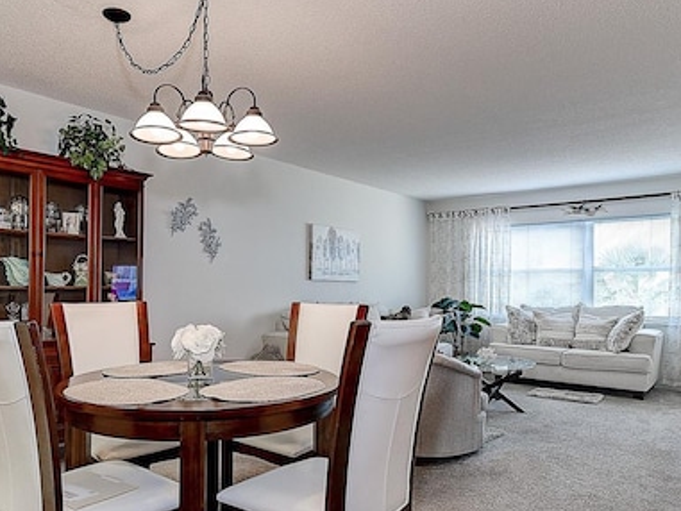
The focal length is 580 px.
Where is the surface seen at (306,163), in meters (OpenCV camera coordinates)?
(-0.34, -0.88, 5.76)

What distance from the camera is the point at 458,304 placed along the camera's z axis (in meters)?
7.30

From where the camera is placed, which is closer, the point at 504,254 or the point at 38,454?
the point at 38,454

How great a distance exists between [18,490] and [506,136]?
4.26 metres

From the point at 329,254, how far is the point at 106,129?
279 centimetres

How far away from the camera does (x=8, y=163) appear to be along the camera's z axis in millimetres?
3190

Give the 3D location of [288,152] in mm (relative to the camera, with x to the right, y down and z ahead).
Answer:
(-475, -913, 5315)

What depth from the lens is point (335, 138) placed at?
4822 millimetres

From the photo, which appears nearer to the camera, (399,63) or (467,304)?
(399,63)

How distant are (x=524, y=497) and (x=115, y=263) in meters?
2.89

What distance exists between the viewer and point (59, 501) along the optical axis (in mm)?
1437

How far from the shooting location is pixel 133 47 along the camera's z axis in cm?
299

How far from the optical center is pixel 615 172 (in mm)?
6205

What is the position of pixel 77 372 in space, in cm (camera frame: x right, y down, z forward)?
(-115, 51, 247)

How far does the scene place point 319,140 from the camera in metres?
4.87

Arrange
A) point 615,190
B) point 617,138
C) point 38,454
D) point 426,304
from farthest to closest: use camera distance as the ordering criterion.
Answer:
point 426,304
point 615,190
point 617,138
point 38,454

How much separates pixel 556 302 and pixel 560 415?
8.47 ft

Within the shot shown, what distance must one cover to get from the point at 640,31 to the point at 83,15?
8.43 feet

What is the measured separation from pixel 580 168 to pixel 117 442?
5210 millimetres

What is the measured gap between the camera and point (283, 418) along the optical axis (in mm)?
1753

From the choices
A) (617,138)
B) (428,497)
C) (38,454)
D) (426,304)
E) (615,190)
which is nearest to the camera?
(38,454)

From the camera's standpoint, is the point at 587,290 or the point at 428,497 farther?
the point at 587,290

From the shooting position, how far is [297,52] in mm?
3092
